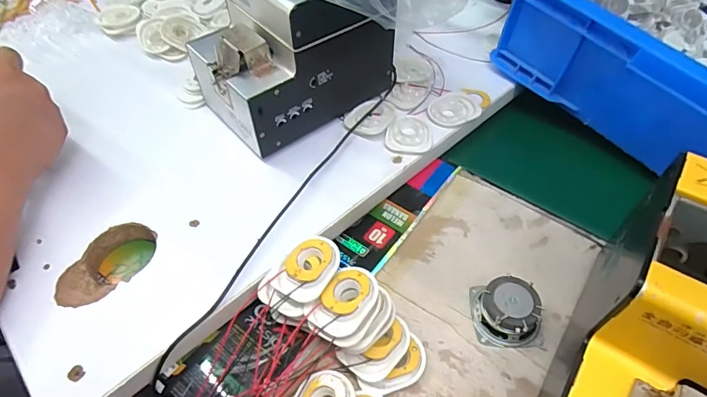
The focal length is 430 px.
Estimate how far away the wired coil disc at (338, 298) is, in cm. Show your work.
Edge pixels: (367, 270), (323, 335)
Real size ≈ 6.1 cm
Apparent size = sqrt((367 - 323)^2 + (335 - 270)^2) = 78 px
Depth = focal length * real size / apparent size = 430 * 6.1 / 78 = 33.6 cm
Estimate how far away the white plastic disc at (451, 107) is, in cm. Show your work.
Edge pixels: (430, 120), (479, 99)
Real size ≈ 6.1 cm
Apparent size = sqrt((479 - 430)^2 + (120 - 99)^2) = 53 px
Depth = focal length * real size / apparent size = 430 * 6.1 / 53 = 49.5 cm
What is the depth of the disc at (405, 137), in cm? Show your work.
Edge pixels: (384, 135), (432, 135)
Real size ≈ 5.2 cm
Apparent size = 432 - 384 = 48 px
Depth = focal length * real size / apparent size = 430 * 5.2 / 48 = 46.6 cm
